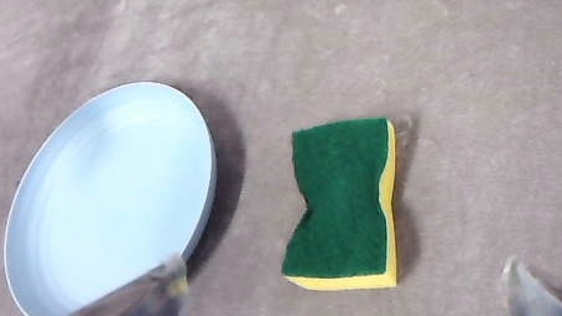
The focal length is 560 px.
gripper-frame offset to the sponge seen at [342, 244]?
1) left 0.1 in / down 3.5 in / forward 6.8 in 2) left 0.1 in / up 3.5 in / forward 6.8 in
1
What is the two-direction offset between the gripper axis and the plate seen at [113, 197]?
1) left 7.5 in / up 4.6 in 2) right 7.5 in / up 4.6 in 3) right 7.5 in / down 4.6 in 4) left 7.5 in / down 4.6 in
4
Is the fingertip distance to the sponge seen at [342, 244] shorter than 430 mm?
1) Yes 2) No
1
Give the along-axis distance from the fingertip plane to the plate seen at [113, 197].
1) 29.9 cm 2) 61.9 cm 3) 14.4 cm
1
